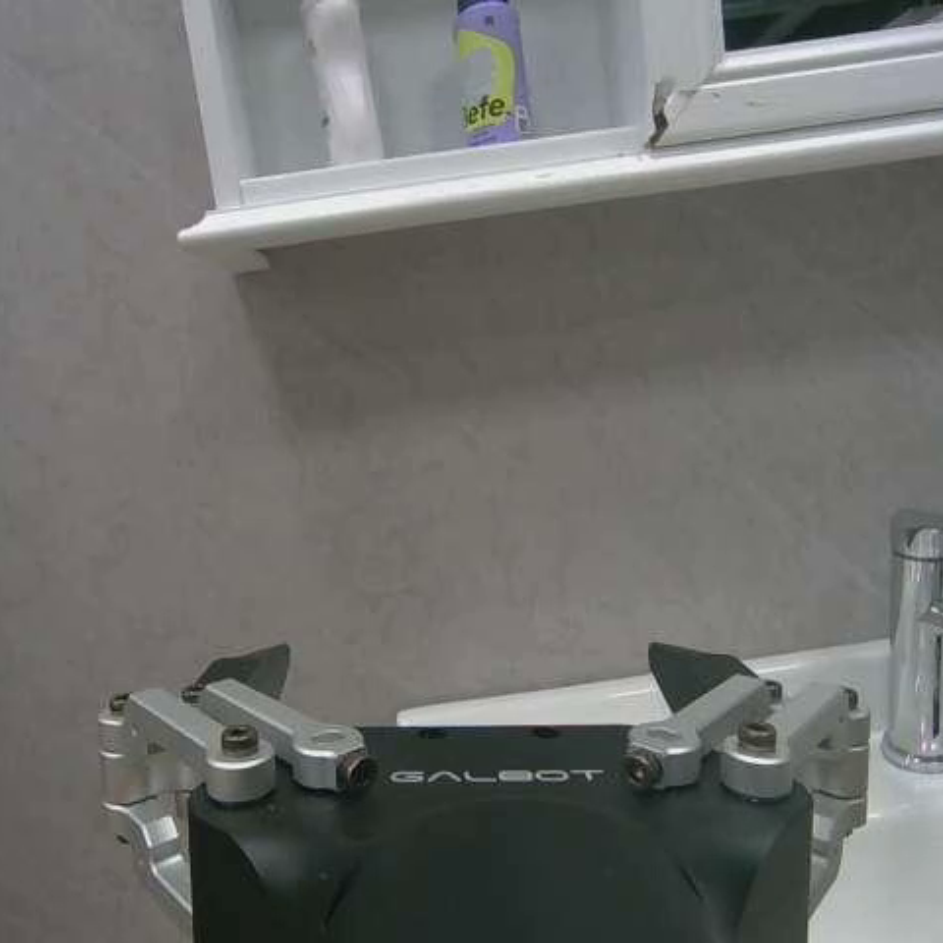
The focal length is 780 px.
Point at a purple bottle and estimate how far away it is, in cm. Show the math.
Location: (488, 28)
Opposite edges: (464, 73), (524, 67)
Apparent span = √((524 - 464)² + (73 - 67)²) = 60 px
Actual span ≈ 4.0 cm
Depth = focal length × actual span / apparent span = 780 × 4.0 / 60 = 52.0 cm
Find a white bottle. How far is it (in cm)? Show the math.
Location: (334, 28)
Opposite edges: (318, 84), (369, 75)
Apparent span = √((369 - 318)² + (84 - 75)²) = 52 px
Actual span ≈ 3.4 cm
Depth = focal length × actual span / apparent span = 780 × 3.4 / 52 = 51.0 cm
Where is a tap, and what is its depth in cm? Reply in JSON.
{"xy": [920, 741], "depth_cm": 57.3}
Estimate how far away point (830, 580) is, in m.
0.634
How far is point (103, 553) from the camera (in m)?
0.623
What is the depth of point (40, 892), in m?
0.669
